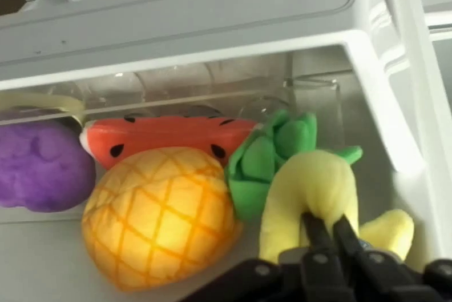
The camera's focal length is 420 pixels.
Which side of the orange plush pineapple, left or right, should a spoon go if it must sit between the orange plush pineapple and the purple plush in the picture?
left

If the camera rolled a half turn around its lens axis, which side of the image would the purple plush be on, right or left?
right

